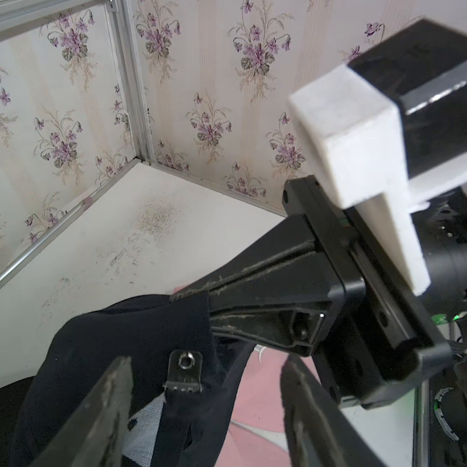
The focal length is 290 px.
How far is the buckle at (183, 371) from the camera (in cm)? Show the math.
True span ≈ 1.4 cm
Edge pixels: (168, 371), (201, 372)
Span in the image = sqrt((201 - 168)^2 + (372 - 371)^2) = 33 px
Depth = focal length * true span / span in the image = 290 * 1.4 / 33 = 12.3 cm
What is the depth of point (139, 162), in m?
0.82
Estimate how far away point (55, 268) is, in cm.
58.4
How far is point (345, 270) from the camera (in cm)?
12.4
